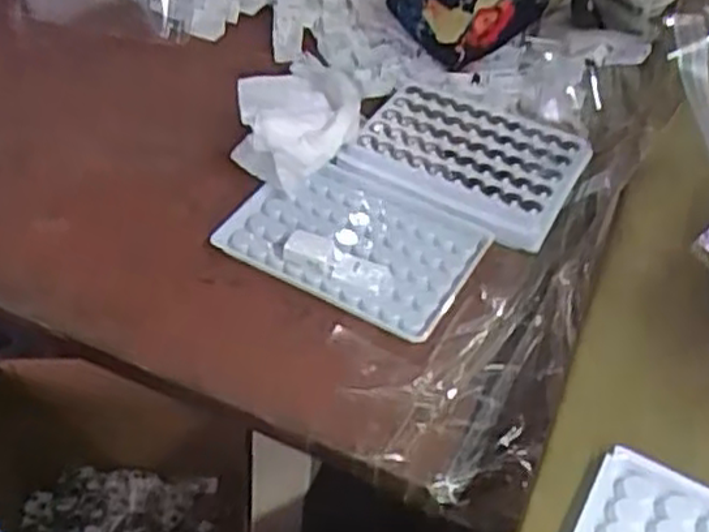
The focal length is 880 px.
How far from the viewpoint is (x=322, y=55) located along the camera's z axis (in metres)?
0.604

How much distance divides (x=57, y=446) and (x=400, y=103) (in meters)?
0.707

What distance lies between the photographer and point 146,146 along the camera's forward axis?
1.703 ft

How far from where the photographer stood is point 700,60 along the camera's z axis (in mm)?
333

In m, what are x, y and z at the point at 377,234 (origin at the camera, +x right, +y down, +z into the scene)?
(0.012, -0.018, 0.483)

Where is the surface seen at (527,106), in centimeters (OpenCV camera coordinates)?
(11.1, -10.3, 56.6)

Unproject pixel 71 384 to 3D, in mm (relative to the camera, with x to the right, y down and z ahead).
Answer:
(-299, 124, 935)

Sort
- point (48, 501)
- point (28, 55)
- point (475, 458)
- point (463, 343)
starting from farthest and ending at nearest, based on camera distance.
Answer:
point (48, 501) > point (28, 55) > point (463, 343) > point (475, 458)

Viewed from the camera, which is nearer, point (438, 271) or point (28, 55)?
point (438, 271)

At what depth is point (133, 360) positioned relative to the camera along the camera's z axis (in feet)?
1.386

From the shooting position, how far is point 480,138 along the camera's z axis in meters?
0.518

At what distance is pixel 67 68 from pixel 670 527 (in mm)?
448

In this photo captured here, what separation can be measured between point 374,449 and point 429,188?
165mm

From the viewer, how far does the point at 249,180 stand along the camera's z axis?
49.6 centimetres

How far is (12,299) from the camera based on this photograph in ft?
1.440

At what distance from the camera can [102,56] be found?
22.37 inches

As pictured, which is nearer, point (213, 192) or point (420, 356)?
point (420, 356)

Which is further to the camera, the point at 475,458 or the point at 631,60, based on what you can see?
the point at 631,60

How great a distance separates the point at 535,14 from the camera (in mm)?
575

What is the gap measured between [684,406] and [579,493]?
3.01 inches

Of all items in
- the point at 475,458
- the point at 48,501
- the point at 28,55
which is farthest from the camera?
the point at 48,501

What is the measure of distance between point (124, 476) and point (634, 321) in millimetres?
794

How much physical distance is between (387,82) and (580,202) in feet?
0.517
